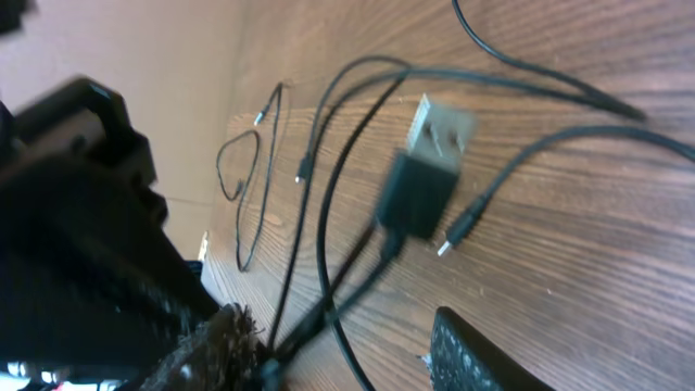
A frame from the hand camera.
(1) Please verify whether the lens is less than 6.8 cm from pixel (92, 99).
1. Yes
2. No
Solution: 2
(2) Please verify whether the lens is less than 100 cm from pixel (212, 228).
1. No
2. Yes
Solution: 2
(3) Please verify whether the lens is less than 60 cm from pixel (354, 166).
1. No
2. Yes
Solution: 2
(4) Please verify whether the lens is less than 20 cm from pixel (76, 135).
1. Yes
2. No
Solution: 1
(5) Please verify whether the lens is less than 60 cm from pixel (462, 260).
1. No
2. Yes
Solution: 2
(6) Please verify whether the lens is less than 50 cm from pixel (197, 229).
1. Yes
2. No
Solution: 2
